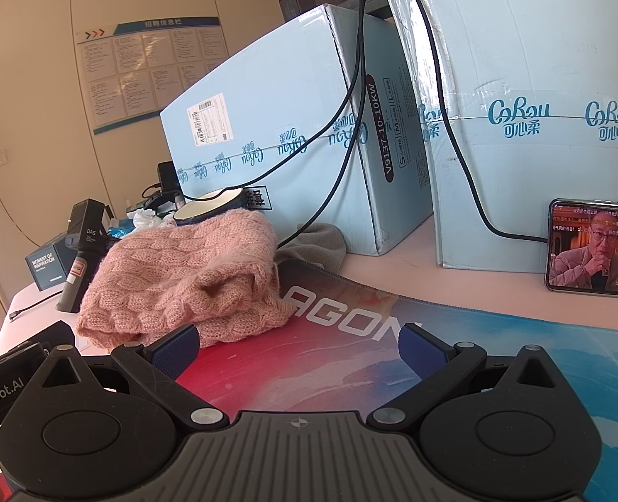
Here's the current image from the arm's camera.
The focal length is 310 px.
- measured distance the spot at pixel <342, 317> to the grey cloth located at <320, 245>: 0.112 m
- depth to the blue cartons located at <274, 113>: 0.352 m
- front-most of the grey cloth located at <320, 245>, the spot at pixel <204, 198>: The grey cloth located at <320, 245>
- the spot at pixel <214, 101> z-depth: 0.424 m
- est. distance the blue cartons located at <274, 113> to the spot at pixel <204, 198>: 0.197 m
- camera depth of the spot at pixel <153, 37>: 1.605 m
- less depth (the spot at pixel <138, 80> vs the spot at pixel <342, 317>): The spot at pixel <342, 317>
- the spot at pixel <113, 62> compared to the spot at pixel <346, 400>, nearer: The spot at pixel <346, 400>
